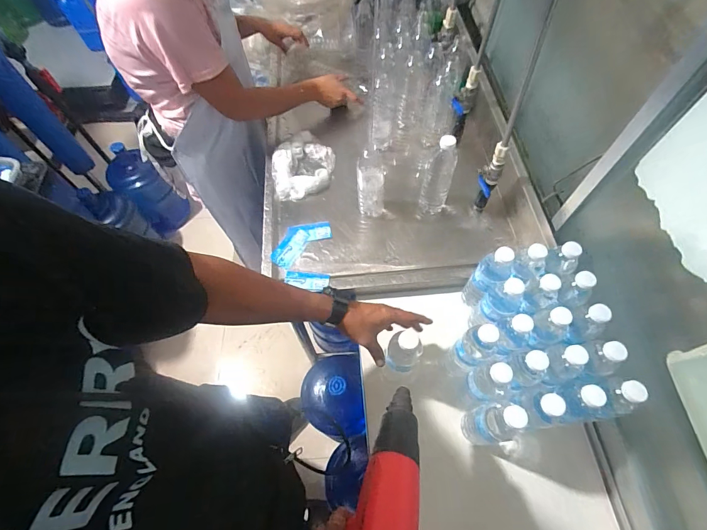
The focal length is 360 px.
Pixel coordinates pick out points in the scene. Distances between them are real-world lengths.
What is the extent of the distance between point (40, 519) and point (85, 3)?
8.657 feet

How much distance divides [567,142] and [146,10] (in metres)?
0.942

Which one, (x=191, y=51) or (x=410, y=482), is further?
(x=191, y=51)

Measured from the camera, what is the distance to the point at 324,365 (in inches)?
50.24

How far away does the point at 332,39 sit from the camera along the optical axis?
1233 mm

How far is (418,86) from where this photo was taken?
974 millimetres

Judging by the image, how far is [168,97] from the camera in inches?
35.88

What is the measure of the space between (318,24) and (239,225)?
73.5cm

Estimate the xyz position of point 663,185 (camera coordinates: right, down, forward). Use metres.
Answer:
(0.452, -0.115, 0.521)

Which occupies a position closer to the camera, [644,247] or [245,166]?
[644,247]

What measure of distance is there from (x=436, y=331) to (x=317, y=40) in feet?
3.533

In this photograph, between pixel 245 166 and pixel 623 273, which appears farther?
pixel 245 166

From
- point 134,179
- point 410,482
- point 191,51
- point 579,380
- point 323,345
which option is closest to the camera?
point 410,482

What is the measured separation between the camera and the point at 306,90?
3.404 ft

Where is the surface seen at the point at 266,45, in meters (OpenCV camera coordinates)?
(-0.414, -1.038, 1.692)

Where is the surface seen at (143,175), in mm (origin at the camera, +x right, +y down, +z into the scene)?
(-1006, -428, 1712)

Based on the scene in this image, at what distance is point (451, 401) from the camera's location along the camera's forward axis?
0.725 m

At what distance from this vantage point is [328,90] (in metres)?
1.048

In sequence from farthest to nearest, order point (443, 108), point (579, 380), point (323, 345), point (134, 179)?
point (134, 179) → point (323, 345) → point (443, 108) → point (579, 380)

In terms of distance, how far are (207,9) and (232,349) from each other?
138.3cm

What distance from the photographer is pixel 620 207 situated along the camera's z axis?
62.3 centimetres

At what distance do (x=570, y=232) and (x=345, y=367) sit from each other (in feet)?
2.686

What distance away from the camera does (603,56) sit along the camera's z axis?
3.026 feet
